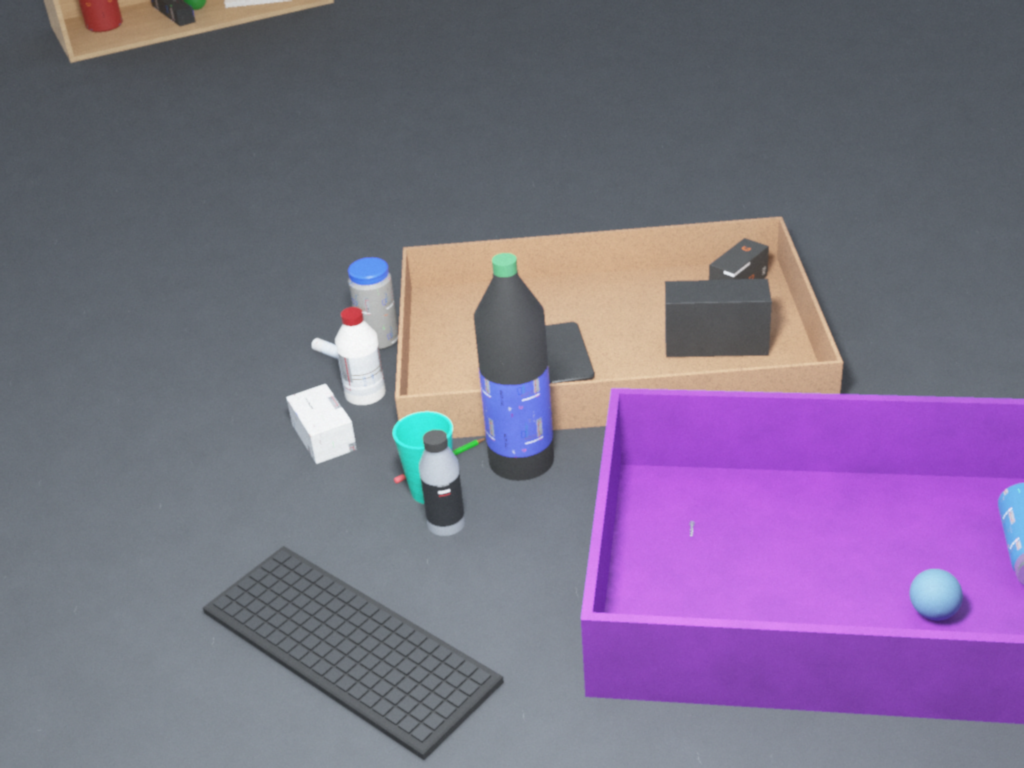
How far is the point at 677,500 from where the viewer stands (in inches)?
65.85

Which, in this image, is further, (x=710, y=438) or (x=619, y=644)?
(x=710, y=438)

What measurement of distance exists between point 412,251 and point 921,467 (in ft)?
2.81

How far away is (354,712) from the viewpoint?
143.1 cm

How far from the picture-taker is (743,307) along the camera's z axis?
1.86m

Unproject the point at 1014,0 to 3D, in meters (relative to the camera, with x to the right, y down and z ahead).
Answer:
(1.115, -0.851, 2.930)

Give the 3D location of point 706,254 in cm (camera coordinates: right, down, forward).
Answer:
(31.2, -20.7, 211.5)

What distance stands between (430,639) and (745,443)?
1.593 feet

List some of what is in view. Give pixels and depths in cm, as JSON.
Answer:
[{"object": "keyboard", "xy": [355, 650], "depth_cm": 148.7}]

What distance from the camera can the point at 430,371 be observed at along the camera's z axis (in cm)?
193.8

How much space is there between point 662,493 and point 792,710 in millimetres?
369

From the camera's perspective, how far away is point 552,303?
2.06 m

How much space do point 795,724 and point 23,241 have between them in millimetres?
1638

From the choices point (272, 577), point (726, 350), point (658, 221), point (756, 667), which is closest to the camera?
point (756, 667)

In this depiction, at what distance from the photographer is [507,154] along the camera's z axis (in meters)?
2.50

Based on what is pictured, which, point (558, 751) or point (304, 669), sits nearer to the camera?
point (558, 751)

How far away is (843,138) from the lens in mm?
2452

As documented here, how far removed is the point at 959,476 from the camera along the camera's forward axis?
1671mm
